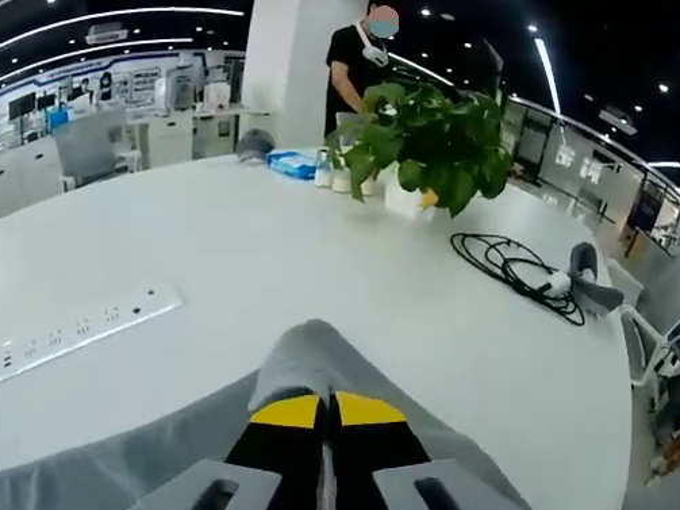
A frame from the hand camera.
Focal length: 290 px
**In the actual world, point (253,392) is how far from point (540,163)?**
6.23 meters

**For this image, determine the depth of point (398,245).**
0.49 meters

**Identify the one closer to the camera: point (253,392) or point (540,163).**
point (253,392)

